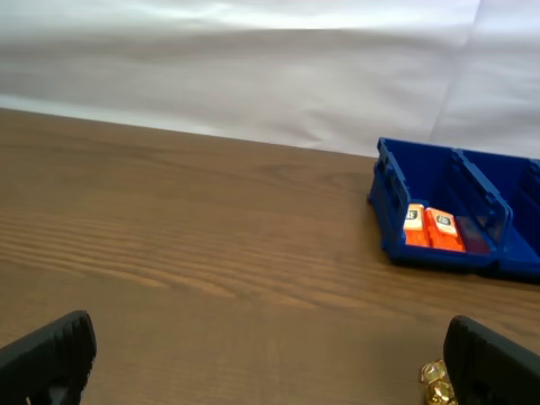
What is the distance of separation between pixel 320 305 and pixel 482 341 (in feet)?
0.848

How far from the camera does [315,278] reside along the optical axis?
0.359 m

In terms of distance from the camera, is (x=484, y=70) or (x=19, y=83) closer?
(x=484, y=70)

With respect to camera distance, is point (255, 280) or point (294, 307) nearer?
point (294, 307)

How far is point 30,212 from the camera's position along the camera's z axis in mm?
394

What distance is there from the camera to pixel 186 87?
58.8cm

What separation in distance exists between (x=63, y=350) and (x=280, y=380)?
20.9 centimetres

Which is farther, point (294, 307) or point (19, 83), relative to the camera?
point (19, 83)

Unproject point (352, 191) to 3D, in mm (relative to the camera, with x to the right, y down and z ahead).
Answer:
(116, -15, 514)

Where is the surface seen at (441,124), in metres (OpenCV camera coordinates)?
(0.268, -0.122, 0.574)

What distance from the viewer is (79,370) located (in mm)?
93

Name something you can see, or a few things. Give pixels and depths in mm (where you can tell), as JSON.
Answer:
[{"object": "gold-wrapped candy", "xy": [435, 378], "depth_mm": 264}, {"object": "orange candies", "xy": [433, 228], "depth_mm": 397}, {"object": "tray", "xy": [518, 253]}]

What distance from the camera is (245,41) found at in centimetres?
54.2

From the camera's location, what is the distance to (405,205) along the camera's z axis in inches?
14.48

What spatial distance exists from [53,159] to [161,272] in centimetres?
28.3

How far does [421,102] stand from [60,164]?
1.741 ft

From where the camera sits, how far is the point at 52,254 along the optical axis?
0.343 m

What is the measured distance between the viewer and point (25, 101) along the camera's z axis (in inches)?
24.69
